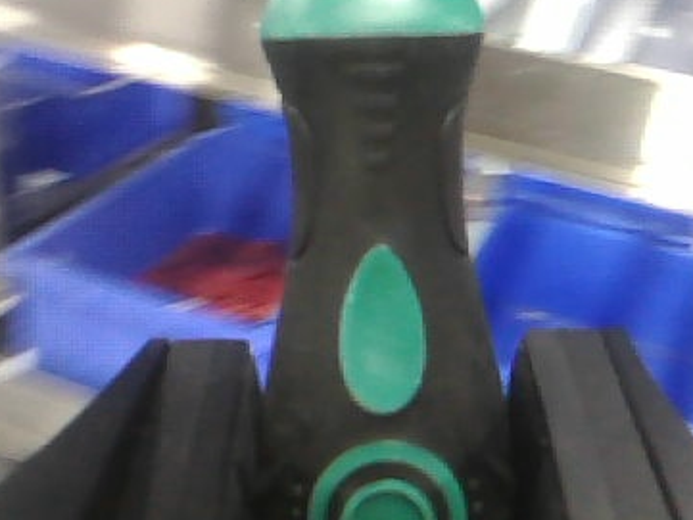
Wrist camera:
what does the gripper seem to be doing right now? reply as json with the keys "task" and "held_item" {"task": "holding an item up above some bins, maybe picking or sorting", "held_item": "handle-like object with two-tone colouring"}
What depth does the camera see the surface at (131, 484) at? (in cm) about 9.0 cm
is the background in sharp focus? no, the background is quite blurry.
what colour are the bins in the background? the bins in the background are blue.
Which one's further back, the surface at (160, 233) or the spot at (371, 238)? the surface at (160, 233)
